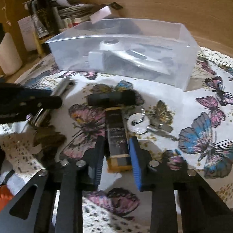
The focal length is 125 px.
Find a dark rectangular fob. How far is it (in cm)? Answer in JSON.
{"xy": [117, 135], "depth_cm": 12.1}
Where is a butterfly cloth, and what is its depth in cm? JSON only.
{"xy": [219, 133], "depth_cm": 11.7}
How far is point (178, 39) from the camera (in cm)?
24.4
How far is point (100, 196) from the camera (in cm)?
9.4
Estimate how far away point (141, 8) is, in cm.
28.8
